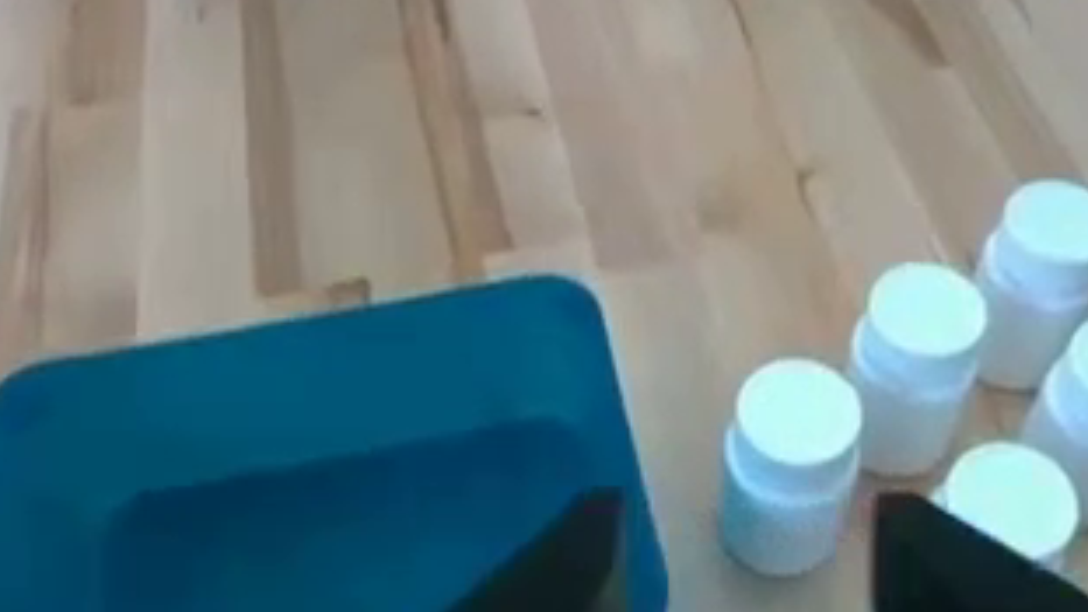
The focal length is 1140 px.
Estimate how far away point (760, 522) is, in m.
0.36
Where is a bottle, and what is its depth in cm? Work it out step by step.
Location: (914, 344)
Opposite edges: (852, 358), (969, 381)
Size in the image = sqrt((969 - 852)**2 + (381 - 358)**2) = 119 px
True size ~ 3.8 cm
Depth = focal length * true size / size in the image = 1140 * 3.8 / 119 = 36.4 cm
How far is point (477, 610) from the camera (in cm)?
7.7
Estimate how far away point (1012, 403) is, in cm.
42.7
